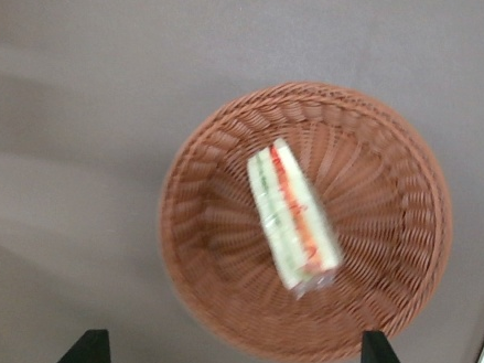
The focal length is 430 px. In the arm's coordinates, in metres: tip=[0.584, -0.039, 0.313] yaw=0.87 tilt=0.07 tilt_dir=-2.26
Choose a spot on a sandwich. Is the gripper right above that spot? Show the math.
Sandwich: pixel (293, 220)
Spot straight below the gripper: (273, 215)
Gap right in the image ≈ 0.018 m
Gap up in the image ≈ -0.003 m
Image right, in the arm's axes = (cos(yaw), sin(yaw)) = (cos(0.87), sin(0.87)) = (0.645, 0.764)
Image up, in the arm's axes = (-sin(yaw), cos(yaw)) = (-0.764, 0.645)
Move = gap right × image right + gap up × image up = 0.018 × (0.645, 0.764) + (-0.003) × (-0.764, 0.645) = (0.014, 0.012) m
Target = tip + move = (0.584, -0.039) + (0.014, 0.012) = (0.598, -0.027) m
Distance to move = √(0.014² + 0.012²) = 0.018 m
Lined up (within 0.02 m)? 0.018 < 0.02, so yes
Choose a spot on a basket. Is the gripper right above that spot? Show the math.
Basket: pixel (192, 206)
Spot straight below the gripper: (273, 215)
Gap right in the image ≈ -0.091 m
Gap up in the image ≈ -0.005 m, ignoring height (the point only appears above the landing spot because of the viewpoint)
Image right, in the arm's axes = (cos(yaw), sin(yaw)) = (cos(0.87), sin(0.87)) = (0.645, 0.764)
Image up, in the arm's axes = (-sin(yaw), cos(yaw)) = (-0.764, 0.645)
Move = gap right × image right + gap up × image up = -0.091 × (0.645, 0.764) + (-0.005) × (-0.764, 0.645) = (-0.055, -0.073) m
Target = tip + move = (0.584, -0.039) + (-0.055, -0.073) = (0.529, -0.112) m
Distance to move = √((-0.055)² + (-0.073)²) = 0.091 m
Lined up (within 0.02 m)? 0.091 ≥ 0.02, so no
